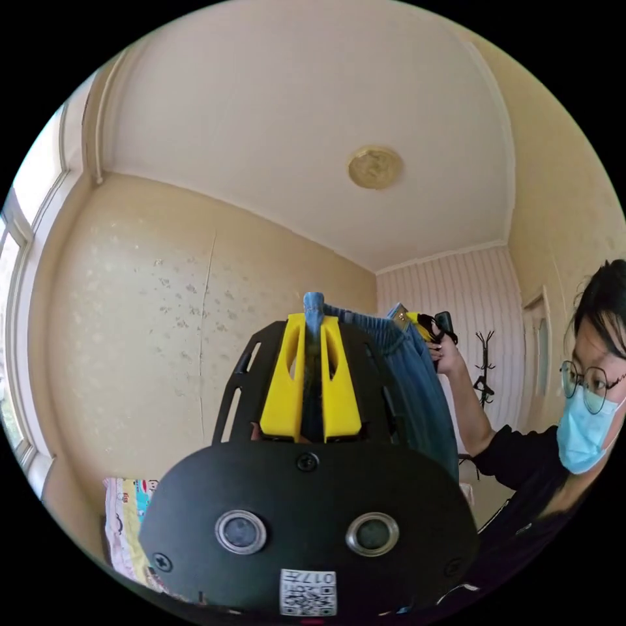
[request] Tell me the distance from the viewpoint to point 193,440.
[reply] 1.07 meters
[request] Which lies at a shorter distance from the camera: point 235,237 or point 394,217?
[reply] Point 235,237
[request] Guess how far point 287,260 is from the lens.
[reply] 2.04 meters
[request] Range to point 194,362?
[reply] 1.22 meters
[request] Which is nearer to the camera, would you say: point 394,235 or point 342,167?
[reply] Point 342,167
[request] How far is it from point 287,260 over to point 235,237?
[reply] 0.65 meters
